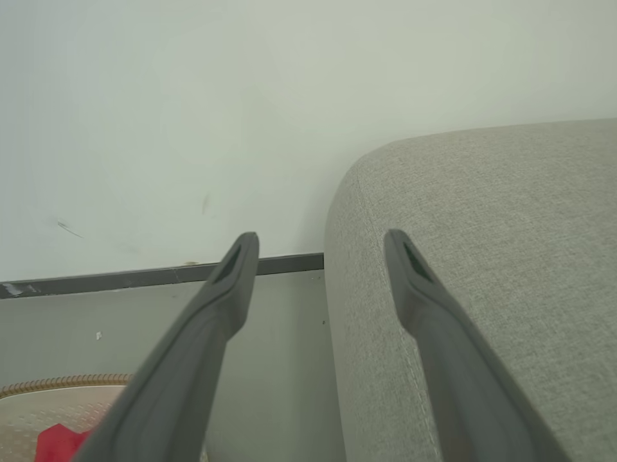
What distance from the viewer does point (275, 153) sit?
1.577 ft

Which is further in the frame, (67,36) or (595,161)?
(67,36)

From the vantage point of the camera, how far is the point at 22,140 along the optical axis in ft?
1.46

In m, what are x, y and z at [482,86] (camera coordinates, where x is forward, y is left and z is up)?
(0.425, -0.233, 0.193)

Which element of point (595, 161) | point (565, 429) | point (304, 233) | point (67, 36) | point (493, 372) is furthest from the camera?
point (304, 233)

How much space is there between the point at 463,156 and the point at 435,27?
196 mm

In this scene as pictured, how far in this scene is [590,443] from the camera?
121mm

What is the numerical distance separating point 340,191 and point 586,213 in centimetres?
21.2

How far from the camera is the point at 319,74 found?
40.7cm

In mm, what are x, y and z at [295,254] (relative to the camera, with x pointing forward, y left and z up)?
(638, 24, -47)

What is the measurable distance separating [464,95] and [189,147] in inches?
15.48

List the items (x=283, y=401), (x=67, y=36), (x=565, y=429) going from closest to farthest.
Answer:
(x=565, y=429) < (x=67, y=36) < (x=283, y=401)

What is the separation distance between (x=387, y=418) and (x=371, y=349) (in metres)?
0.04

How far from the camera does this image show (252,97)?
0.42 meters

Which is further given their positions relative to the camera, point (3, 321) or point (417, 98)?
point (3, 321)

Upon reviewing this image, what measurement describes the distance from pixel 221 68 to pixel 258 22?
0.07 meters

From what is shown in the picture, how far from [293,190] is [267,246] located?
141 mm

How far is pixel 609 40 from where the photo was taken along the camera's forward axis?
1.273ft

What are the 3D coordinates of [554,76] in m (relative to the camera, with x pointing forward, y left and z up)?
(0.419, -0.329, 0.207)

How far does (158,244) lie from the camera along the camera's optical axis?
601 mm

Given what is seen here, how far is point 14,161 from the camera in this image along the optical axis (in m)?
0.47

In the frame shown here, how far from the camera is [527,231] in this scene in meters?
0.20

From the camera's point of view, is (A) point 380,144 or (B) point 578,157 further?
(A) point 380,144
